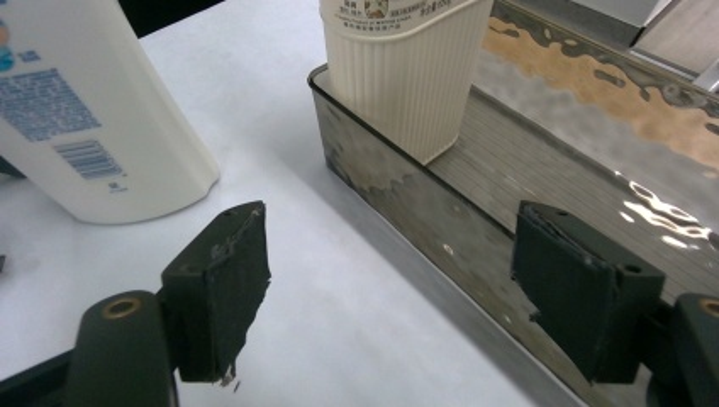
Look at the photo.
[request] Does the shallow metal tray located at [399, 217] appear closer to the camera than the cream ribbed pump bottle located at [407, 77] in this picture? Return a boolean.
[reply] False
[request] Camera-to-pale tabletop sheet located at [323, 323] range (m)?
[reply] Around 0.210 m.
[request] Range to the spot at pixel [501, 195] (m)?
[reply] Around 0.253 m.
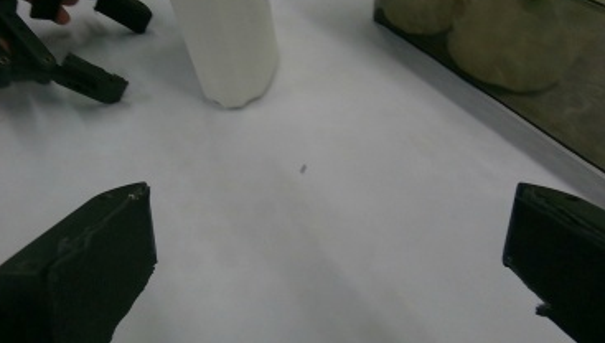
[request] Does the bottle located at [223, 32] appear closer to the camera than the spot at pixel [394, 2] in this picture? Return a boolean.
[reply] True
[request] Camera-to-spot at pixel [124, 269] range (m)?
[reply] Around 0.071 m.
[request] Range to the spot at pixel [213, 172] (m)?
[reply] Around 0.217 m.
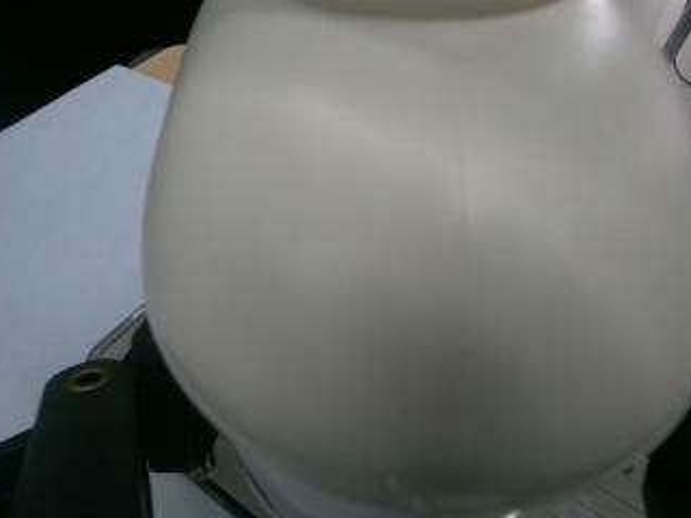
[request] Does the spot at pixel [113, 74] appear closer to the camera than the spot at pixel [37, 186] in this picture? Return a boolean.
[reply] False
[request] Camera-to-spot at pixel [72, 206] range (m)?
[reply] Around 0.282 m.
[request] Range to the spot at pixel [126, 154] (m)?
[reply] Around 0.313 m.
